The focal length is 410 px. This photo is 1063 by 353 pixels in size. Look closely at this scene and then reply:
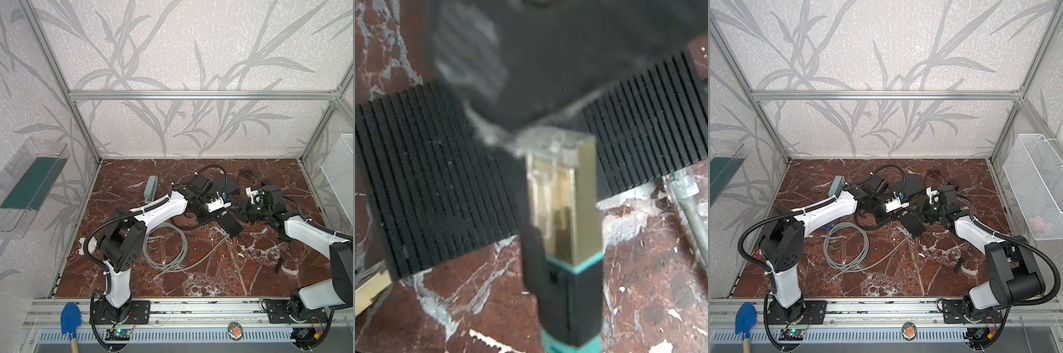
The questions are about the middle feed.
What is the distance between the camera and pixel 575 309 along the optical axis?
76mm

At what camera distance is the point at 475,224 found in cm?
16.3

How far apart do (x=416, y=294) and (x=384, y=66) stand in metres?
0.097

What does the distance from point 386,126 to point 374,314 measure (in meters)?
0.077

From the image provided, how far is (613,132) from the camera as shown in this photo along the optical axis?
16.4cm

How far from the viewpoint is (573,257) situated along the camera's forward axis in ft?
0.238

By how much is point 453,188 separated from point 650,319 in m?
0.102

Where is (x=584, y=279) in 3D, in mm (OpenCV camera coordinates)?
(10, 17, 75)

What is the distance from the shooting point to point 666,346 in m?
0.182

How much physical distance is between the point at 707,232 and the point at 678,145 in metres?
0.044

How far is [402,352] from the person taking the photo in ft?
0.615

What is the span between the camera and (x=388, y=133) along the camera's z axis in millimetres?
167

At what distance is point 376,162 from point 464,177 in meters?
0.034

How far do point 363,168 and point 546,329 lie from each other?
112 millimetres

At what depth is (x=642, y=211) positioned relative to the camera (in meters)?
0.187

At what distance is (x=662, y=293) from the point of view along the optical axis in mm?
183

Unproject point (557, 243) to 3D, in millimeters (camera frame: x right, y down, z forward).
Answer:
(5, 11, 73)

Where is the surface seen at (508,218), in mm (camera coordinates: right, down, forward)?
(-8, 15, 163)
